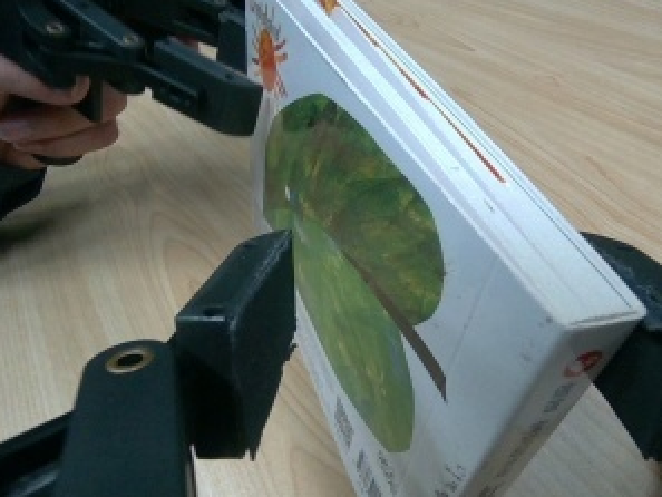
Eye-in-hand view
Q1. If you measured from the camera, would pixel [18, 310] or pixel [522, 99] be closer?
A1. pixel [18, 310]

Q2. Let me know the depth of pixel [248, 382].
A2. about 7.5 centimetres

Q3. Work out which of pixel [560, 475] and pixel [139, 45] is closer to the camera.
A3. pixel [560, 475]

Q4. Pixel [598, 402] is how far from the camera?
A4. about 17.6 centimetres

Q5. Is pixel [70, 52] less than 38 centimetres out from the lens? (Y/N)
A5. Y

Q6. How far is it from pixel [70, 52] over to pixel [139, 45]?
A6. about 2.5 centimetres

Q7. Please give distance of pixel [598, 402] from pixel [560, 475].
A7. about 3.4 centimetres

